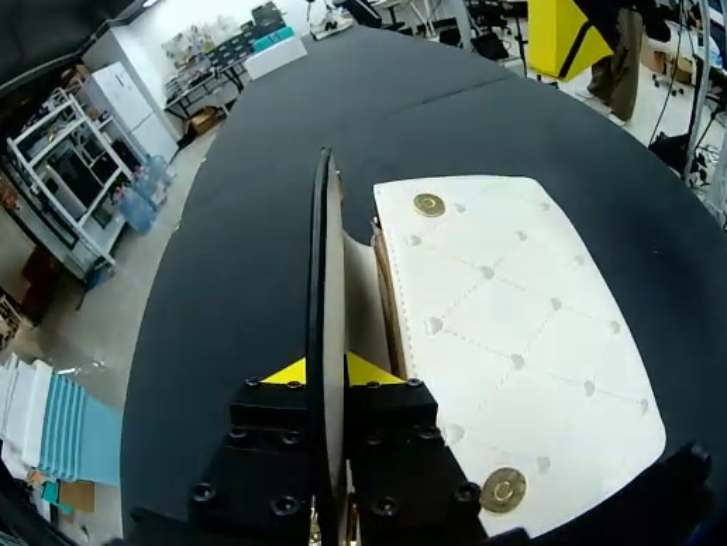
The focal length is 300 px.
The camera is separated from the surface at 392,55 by 667 mm.
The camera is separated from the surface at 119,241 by 2670 mm.
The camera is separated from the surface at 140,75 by 3007 mm.
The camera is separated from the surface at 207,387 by 239 mm.
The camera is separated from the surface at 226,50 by 3513 mm.
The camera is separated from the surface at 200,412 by 224 mm.
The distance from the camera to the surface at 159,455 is 201 mm.
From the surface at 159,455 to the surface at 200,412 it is 74 mm.
